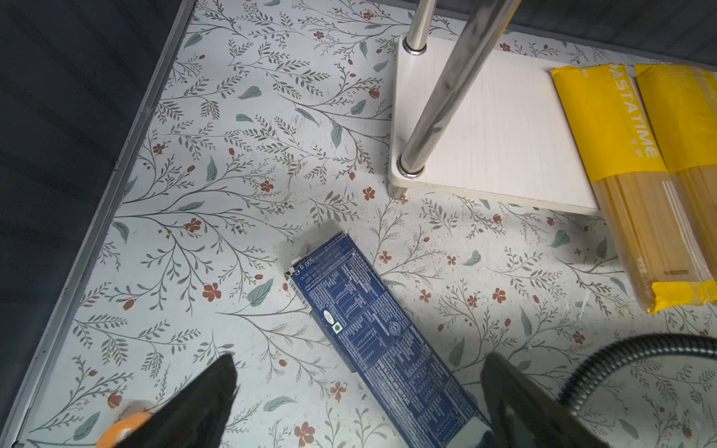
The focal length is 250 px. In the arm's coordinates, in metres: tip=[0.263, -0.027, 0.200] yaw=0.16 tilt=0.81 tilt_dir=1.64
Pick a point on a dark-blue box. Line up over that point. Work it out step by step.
Dark-blue box: at (379, 342)
Where the gripper would land: (341, 338)
Error right in the image ~ 0.038 m
Error up in the image ~ -0.004 m
Image right, in the arm's axes = (cos(yaw), sin(yaw)) = (cos(0.16), sin(0.16)) = (0.987, 0.159)
Image up, in the arm's axes = (-sin(yaw), cos(yaw)) = (-0.159, 0.987)
Move = error right * image right + error up * image up = 0.038 * (0.987, 0.159) + (-0.004) * (-0.159, 0.987) = (0.038, 0.002) m
New position = tip + move = (0.263, -0.027) + (0.038, 0.002) = (0.301, -0.025) m
Distance to move = sqrt(0.038**2 + 0.002**2) = 0.038 m
Lined up to begin with (within 0.02 m)? 0.038 >= 0.02, so no
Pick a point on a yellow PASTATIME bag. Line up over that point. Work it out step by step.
Yellow PASTATIME bag: at (636, 195)
Where the gripper would land: (341, 338)
Error right in the image ~ 0.300 m
Error up in the image ~ 0.128 m
Image right, in the arm's axes = (cos(yaw), sin(yaw)) = (cos(0.16), sin(0.16)) = (0.987, 0.159)
Image up, in the arm's axes = (-sin(yaw), cos(yaw)) = (-0.159, 0.987)
Move = error right * image right + error up * image up = 0.300 * (0.987, 0.159) + 0.128 * (-0.159, 0.987) = (0.276, 0.174) m
New position = tip + move = (0.263, -0.027) + (0.276, 0.174) = (0.539, 0.147) m
Distance to move = sqrt(0.276**2 + 0.174**2) = 0.326 m
Lined up to begin with (within 0.02 m)? 0.326 >= 0.02, so no
